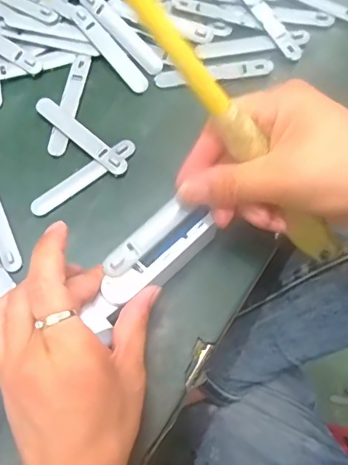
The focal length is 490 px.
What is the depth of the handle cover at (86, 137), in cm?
38.7
